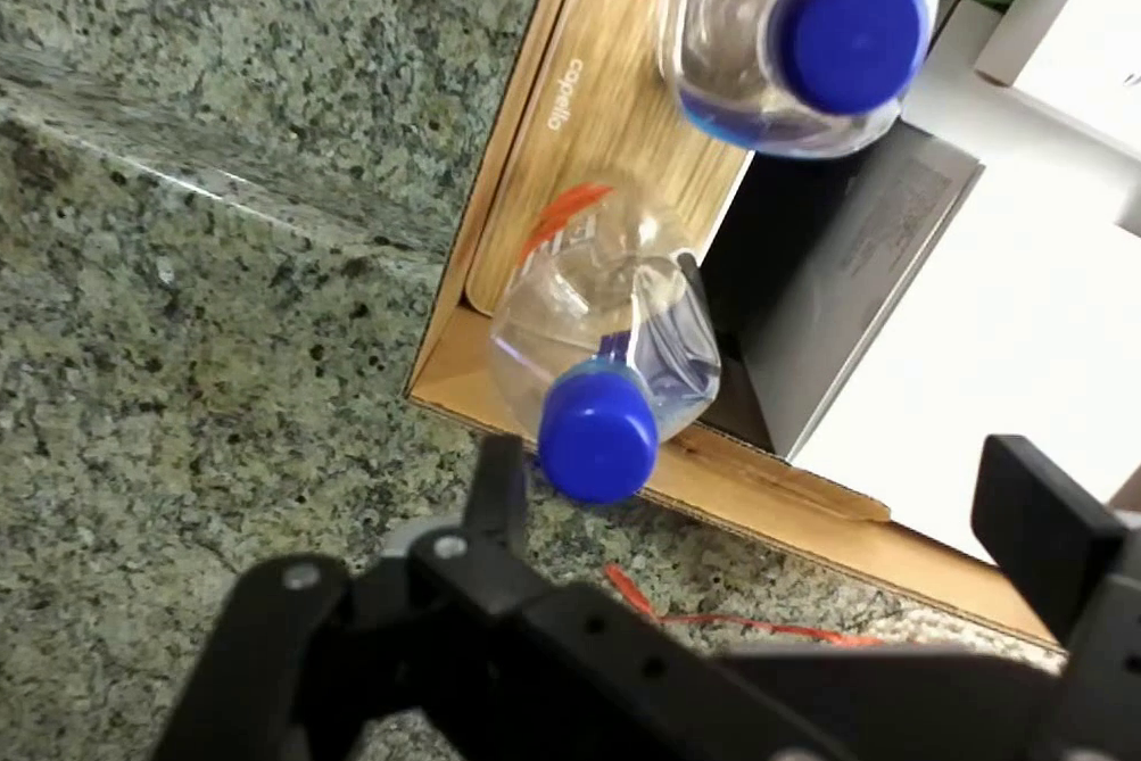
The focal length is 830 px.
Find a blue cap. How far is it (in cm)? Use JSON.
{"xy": [850, 26], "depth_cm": 16.2}
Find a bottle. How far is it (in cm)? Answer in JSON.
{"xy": [602, 339], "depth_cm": 24.1}
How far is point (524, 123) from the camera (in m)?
0.345
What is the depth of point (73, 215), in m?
0.419
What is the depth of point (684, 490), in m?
0.322
